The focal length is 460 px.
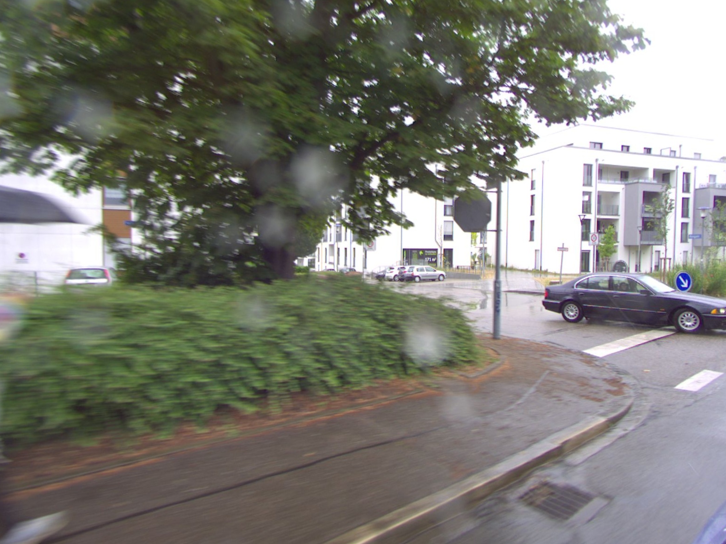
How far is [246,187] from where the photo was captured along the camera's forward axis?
705 centimetres

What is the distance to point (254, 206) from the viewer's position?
24.4ft

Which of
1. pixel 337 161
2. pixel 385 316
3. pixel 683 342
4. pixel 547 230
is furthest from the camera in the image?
pixel 547 230

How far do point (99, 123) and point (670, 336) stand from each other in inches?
438

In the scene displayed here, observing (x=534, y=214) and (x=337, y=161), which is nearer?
(x=337, y=161)

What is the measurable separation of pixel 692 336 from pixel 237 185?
10060 mm

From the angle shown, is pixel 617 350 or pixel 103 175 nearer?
pixel 617 350

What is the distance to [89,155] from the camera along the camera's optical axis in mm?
7816

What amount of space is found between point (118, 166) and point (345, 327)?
18.4ft

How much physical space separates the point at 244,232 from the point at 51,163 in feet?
14.0

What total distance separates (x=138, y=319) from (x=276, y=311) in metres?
1.24

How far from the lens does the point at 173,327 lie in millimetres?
3898

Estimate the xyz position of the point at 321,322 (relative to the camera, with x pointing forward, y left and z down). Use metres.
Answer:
(4.77, 0.42, 0.50)

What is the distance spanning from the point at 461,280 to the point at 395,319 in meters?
33.5

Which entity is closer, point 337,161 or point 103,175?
point 337,161

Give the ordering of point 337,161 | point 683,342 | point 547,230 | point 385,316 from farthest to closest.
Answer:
point 547,230 > point 683,342 > point 337,161 > point 385,316

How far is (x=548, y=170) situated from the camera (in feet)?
170

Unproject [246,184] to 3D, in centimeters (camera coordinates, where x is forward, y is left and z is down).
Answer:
(707, 178, -129)

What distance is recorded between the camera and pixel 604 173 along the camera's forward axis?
53459 millimetres

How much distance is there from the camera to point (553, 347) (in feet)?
27.6

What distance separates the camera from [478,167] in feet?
24.2

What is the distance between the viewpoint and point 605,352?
8309 millimetres

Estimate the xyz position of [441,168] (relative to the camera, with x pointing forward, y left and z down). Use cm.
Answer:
(646, -110, -139)
